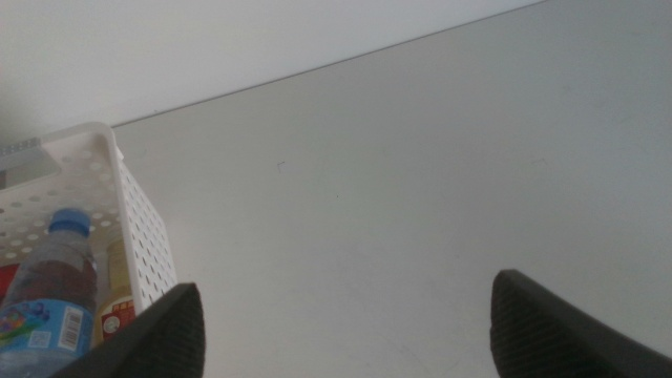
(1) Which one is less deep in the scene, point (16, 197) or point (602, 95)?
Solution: Point (16, 197).
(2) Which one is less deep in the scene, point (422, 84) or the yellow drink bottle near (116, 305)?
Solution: The yellow drink bottle near (116, 305).
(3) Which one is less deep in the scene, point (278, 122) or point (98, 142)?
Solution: Point (98, 142).
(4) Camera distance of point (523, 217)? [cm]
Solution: Approximately 47.5cm.
